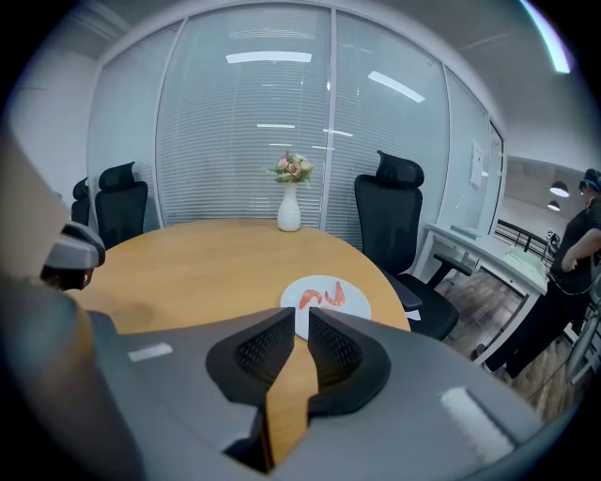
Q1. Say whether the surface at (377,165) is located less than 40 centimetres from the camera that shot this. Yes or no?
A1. No.

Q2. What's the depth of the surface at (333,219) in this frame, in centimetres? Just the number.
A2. 88.5

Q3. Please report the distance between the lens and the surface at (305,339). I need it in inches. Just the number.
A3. 6.8

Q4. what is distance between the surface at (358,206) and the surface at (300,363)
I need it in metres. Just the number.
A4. 0.663

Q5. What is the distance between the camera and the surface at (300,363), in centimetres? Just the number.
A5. 14.4

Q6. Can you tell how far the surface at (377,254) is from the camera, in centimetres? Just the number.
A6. 70.7

